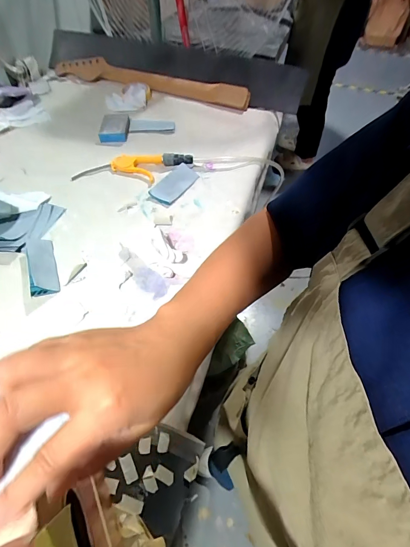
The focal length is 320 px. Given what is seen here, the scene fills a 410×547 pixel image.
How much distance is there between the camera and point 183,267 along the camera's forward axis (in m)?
0.606

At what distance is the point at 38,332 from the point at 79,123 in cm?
64.1

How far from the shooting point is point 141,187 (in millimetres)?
761

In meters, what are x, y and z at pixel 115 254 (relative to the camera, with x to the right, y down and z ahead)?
(-0.175, -0.038, 0.630)

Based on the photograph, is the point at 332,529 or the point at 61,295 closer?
the point at 332,529

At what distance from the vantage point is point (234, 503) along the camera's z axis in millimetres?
1015

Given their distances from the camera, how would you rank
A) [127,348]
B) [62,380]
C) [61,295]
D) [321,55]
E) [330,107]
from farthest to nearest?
[330,107] > [321,55] > [61,295] > [127,348] > [62,380]

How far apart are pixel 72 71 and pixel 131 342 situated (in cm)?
111.3

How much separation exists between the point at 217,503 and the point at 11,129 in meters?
1.263

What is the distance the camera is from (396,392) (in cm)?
15.6

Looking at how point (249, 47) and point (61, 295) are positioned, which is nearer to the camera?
point (61, 295)

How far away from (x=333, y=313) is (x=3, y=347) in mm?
519

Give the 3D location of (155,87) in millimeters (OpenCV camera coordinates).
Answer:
(-147, -553, 958)

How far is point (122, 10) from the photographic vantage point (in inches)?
37.54

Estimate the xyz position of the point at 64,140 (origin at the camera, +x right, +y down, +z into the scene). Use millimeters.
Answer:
(-379, -359, 869)

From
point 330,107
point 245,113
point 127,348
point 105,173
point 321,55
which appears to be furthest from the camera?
point 330,107

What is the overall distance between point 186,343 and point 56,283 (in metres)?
0.443

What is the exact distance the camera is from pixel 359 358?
6.62 inches

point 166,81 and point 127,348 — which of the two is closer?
point 127,348

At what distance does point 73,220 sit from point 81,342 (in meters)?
0.559

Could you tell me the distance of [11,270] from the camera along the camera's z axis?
0.597 metres

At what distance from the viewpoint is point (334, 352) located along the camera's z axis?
183 millimetres

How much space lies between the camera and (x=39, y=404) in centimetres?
16.3
